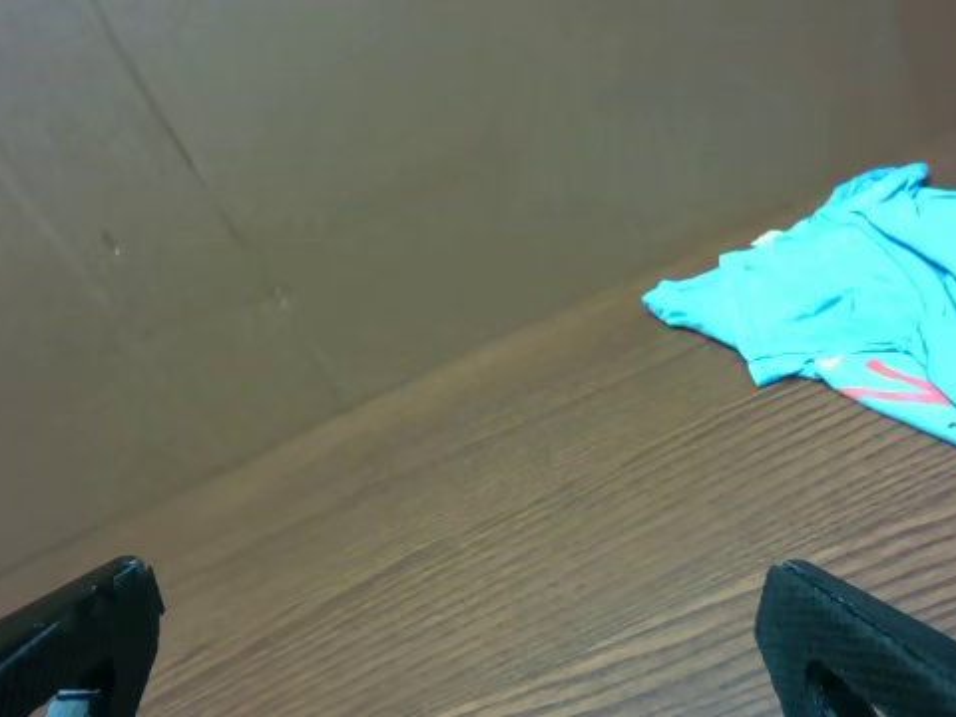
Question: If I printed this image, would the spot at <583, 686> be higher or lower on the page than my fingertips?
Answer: In the image, the spot at <583, 686> appears lower than the fingertips.

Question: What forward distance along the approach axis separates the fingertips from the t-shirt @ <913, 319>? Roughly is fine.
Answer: Estimated 29 centimetres.

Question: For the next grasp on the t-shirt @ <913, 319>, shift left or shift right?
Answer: Right, as far as I can tell.

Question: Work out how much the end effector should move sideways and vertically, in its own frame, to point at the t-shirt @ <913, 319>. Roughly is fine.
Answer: Move the gripper 27 centimetres to the right and 7 centimetres down.

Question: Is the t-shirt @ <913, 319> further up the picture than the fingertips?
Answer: Yes.

